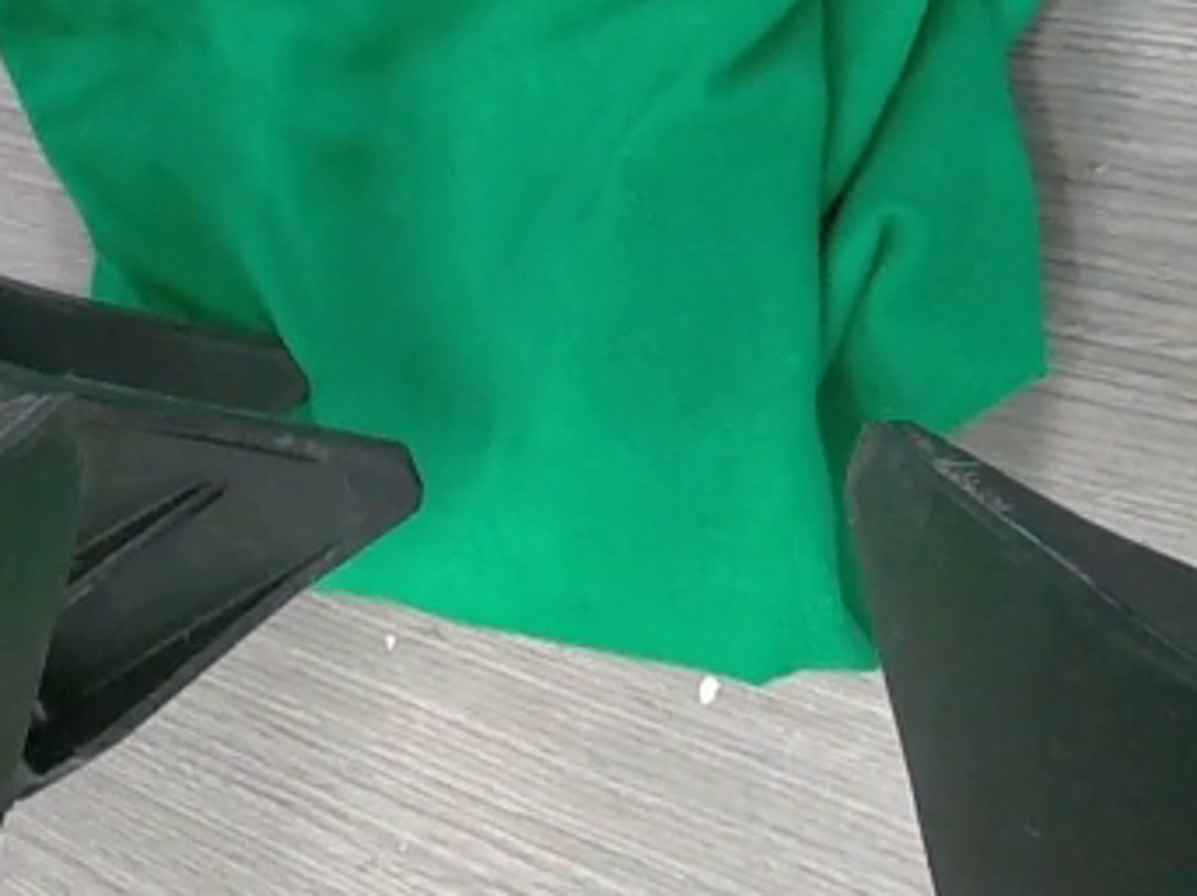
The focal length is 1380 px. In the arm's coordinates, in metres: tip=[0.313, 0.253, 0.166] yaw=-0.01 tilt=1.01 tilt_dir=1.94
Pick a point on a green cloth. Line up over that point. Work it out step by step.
Green cloth: at (544, 71)
Where the gripper would land: (775, 398)
Error right in the picture: about -0.048 m
Error up in the picture: about 0.063 m
Picture right, in the arm's axes = (cos(yaw), sin(yaw)) = (cos(-0.01), sin(-0.01)) = (1.000, -0.010)
Picture up, in the arm's axes = (-sin(yaw), cos(yaw)) = (0.010, 1.000)
Move = error right * picture right + error up * picture up = -0.048 * (1.000, -0.010) + 0.063 * (0.010, 1.000) = (-0.047, 0.063) m
Target = tip + move = (0.313, 0.253) + (-0.047, 0.063) = (0.266, 0.316) m
Length of the move = sqrt((-0.047)^2 + 0.063^2) = 0.079 m
Lined up before the move (within 0.02 m)? 0.079 >= 0.02, so no
